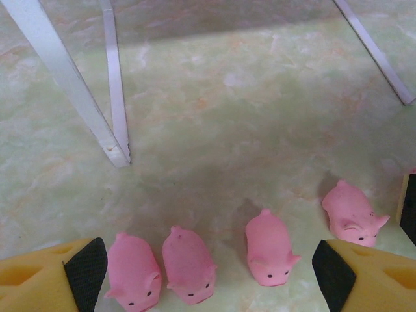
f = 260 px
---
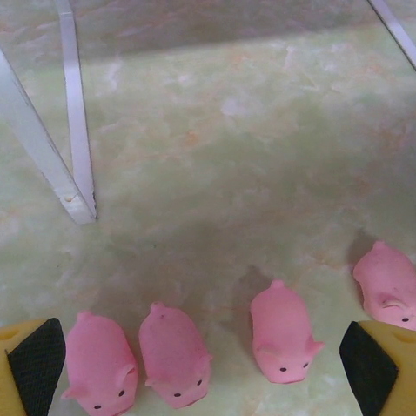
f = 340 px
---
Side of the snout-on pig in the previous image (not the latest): right.
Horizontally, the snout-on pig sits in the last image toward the right.
